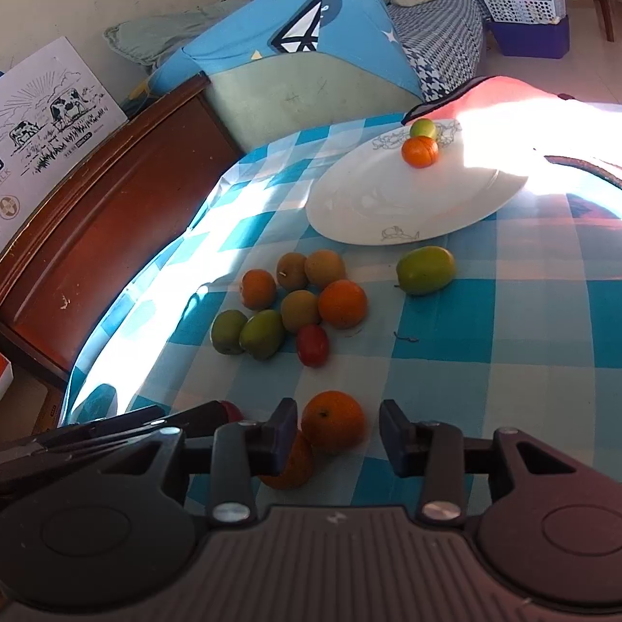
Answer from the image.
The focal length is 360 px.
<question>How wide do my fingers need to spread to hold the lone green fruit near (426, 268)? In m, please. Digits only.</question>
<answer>0.036</answer>
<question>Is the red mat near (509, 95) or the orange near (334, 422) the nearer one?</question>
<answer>orange</answer>
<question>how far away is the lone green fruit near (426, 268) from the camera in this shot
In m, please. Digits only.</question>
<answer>0.202</answer>
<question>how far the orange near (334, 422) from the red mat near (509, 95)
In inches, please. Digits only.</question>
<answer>14.1</answer>
